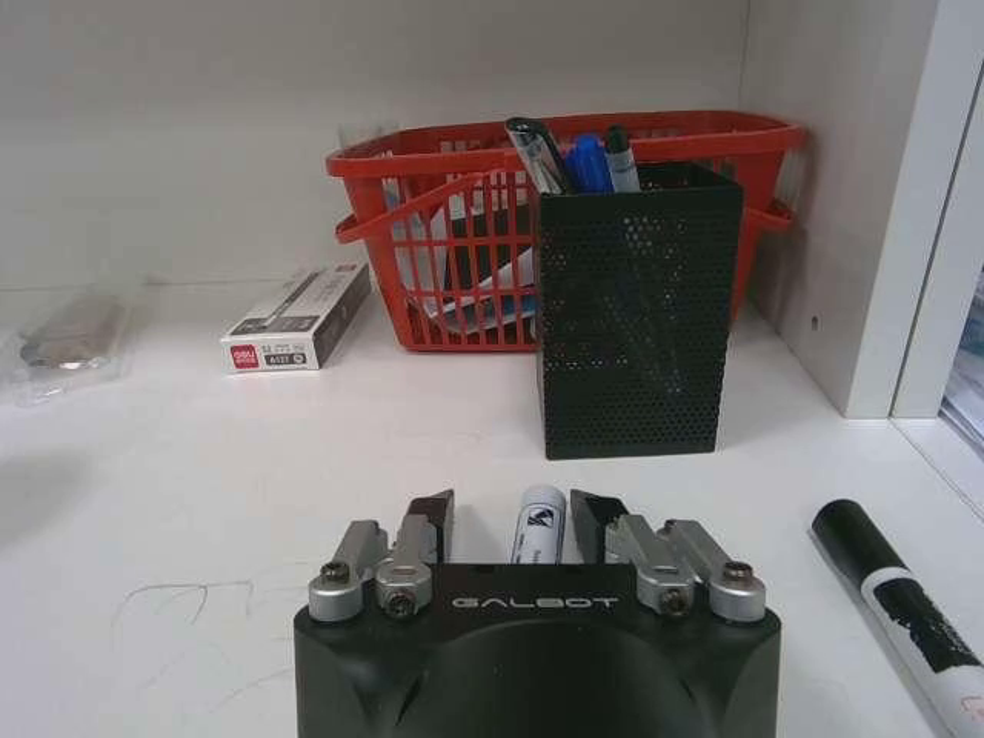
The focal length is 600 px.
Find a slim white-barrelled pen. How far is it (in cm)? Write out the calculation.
Position in the image: (537, 521)
Edge pixels: (517, 523), (564, 528)
Size in pixels = sqrt((564 - 517)**2 + (528 - 523)**2) = 47 px
Actual size ~ 1.6 cm
Distance = focal length * actual size / size in pixels = 600 * 1.6 / 47 = 20.4 cm
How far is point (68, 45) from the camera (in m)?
0.458
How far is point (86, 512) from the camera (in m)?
0.247
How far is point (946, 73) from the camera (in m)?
0.204
